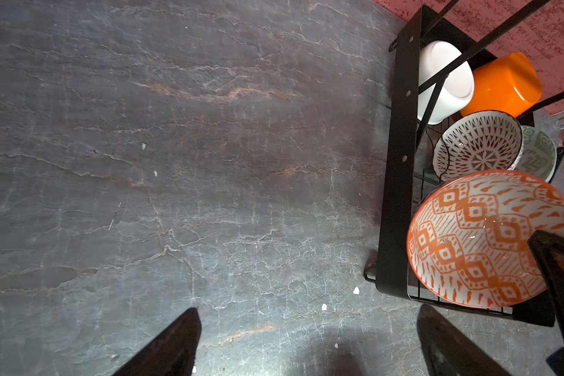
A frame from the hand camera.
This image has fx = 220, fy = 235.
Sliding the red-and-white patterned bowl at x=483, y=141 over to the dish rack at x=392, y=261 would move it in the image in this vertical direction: down.
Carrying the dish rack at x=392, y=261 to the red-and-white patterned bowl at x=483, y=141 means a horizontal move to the right in the frame.
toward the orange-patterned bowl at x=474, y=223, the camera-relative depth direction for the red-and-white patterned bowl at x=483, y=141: closer
